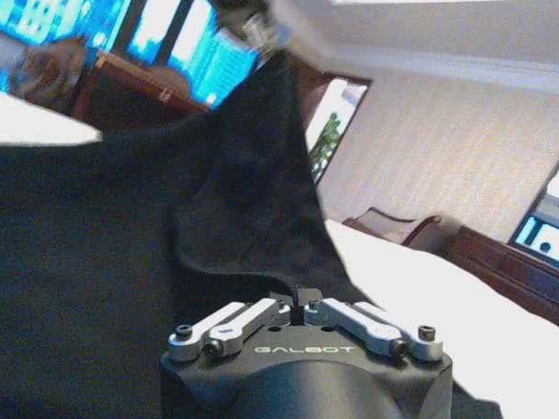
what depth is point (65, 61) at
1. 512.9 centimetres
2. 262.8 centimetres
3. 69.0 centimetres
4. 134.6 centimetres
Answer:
2
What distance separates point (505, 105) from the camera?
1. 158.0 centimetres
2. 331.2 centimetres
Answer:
2
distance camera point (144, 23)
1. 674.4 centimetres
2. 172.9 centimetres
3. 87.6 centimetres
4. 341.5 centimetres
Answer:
4
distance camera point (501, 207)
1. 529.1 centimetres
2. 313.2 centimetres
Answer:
2
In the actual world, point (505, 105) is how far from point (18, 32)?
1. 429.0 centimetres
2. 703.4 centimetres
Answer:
1
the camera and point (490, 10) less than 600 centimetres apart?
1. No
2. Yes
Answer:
2
